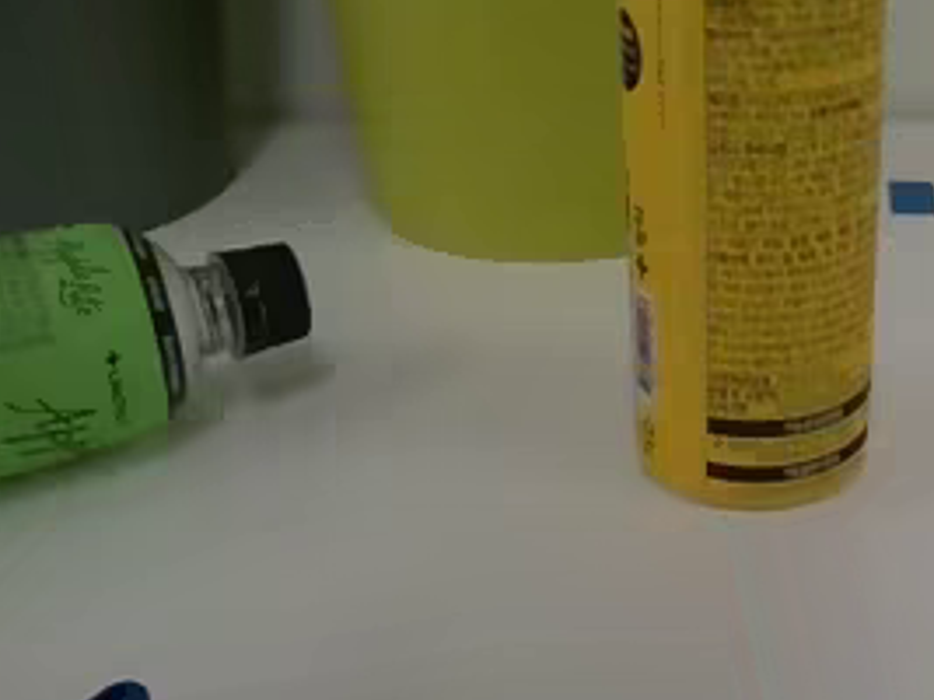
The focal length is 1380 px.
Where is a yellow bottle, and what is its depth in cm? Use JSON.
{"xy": [757, 131], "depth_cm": 31.0}
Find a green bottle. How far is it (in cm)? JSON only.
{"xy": [22, 362], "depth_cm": 35.0}
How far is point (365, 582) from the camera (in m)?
0.333
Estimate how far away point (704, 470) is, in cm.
35.3
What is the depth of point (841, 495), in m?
0.363
